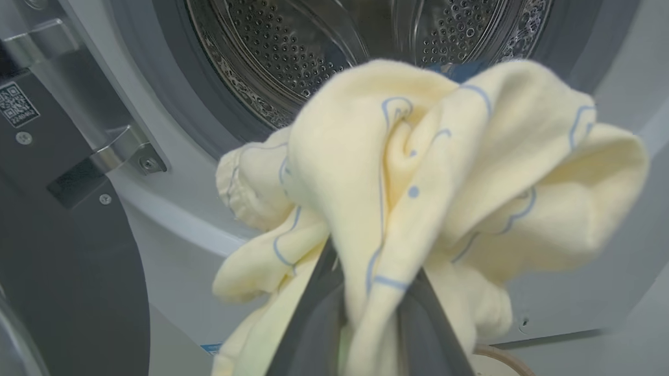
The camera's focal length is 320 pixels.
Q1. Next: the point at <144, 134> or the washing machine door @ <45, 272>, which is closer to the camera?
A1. the washing machine door @ <45, 272>

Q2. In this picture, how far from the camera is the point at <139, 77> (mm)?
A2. ~226 mm

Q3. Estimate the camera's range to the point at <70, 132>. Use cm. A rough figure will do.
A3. ~20 cm

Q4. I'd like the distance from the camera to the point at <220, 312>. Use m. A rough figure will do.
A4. ~0.36 m

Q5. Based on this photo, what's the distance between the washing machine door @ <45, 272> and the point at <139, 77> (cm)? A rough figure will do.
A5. ~13 cm

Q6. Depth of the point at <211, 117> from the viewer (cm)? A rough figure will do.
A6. ~26 cm

